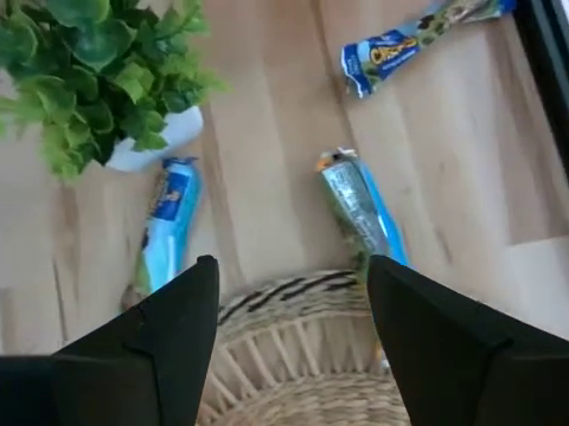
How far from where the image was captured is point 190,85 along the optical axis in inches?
7.18

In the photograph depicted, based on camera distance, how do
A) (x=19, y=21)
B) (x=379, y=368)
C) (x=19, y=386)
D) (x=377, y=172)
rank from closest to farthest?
(x=19, y=386)
(x=19, y=21)
(x=379, y=368)
(x=377, y=172)

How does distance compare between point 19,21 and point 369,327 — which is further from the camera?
point 369,327

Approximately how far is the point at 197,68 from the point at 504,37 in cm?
23.0

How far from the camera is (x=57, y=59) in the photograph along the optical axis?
149mm

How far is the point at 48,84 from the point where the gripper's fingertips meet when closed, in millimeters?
128

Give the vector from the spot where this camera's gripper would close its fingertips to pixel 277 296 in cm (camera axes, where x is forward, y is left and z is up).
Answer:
(14.5, 1.0, -3.7)

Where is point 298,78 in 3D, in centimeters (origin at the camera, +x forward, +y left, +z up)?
(28.1, -1.0, 9.8)

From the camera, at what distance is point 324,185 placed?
253 millimetres

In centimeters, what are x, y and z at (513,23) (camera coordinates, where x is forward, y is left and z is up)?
(28.3, -16.5, 13.7)

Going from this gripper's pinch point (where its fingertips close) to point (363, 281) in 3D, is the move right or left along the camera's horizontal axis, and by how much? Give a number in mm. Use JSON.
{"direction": "right", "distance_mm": 44}

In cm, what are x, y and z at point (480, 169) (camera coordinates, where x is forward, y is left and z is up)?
(26.9, -13.4, 3.0)

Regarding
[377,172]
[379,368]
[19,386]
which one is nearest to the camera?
[19,386]

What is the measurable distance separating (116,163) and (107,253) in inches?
3.03

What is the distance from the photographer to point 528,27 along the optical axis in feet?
0.90

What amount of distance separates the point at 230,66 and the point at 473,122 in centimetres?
17.8

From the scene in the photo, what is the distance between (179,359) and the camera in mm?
71

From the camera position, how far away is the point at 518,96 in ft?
0.90

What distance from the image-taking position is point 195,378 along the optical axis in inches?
3.21

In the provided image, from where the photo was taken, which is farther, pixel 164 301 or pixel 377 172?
pixel 377 172

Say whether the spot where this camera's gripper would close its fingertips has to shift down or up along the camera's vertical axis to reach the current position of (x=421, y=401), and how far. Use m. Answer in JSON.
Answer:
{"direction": "down", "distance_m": 0.022}

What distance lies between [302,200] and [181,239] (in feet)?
0.28

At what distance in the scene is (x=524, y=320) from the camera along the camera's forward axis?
254 millimetres

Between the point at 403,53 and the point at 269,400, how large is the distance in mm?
242

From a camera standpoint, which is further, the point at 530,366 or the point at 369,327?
the point at 369,327

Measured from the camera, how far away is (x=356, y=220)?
0.800 feet

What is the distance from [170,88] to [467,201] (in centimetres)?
20.4
